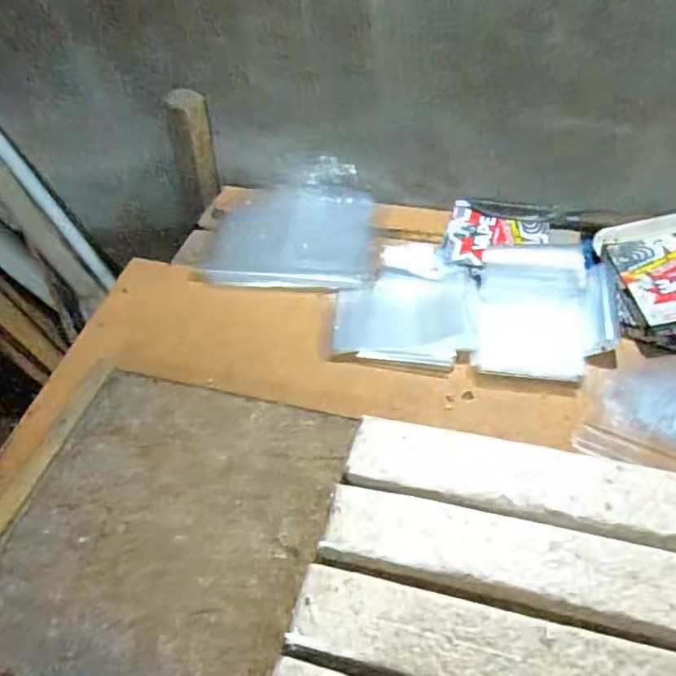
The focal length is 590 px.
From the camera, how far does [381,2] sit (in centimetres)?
70.6

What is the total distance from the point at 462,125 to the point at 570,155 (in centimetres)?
14.5

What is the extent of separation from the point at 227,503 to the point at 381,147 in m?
0.541

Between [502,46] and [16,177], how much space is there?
89.1cm

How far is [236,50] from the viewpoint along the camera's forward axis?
0.804 metres

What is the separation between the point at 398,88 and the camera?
0.781 m

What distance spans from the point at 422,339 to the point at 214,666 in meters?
0.422

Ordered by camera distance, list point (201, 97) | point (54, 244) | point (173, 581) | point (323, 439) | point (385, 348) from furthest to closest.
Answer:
point (54, 244), point (201, 97), point (385, 348), point (323, 439), point (173, 581)

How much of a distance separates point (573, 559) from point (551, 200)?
499mm

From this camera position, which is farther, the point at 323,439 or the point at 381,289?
the point at 381,289

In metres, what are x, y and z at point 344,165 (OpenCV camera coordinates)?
(0.009, -0.263, 0.903)

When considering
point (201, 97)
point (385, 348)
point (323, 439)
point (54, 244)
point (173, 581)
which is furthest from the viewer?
point (54, 244)

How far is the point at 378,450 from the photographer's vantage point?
0.587 meters

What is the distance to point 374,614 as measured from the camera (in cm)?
48.8

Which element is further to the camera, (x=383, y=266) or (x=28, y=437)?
(x=383, y=266)

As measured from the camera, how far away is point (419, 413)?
0.674 m

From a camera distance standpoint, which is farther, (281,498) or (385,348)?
(385,348)

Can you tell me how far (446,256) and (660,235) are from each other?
271mm

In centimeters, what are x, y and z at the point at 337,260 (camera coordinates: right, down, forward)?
(-0.1, -11.3, 85.6)

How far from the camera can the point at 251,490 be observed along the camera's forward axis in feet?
2.045

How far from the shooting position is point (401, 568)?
510mm

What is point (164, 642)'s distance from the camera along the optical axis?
20.99 inches

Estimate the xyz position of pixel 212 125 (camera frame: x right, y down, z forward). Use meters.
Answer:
(-0.193, -0.326, 0.906)
